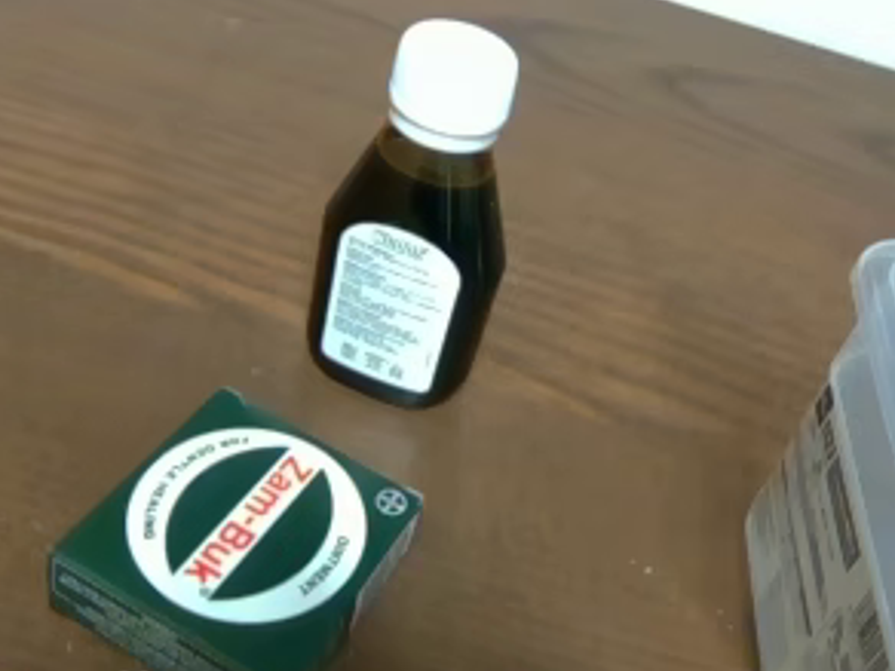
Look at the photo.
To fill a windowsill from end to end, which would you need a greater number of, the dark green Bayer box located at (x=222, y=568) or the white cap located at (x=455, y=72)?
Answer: the white cap
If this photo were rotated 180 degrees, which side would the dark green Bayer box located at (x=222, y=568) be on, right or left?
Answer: right
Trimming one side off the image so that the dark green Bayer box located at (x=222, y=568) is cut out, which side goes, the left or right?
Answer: left
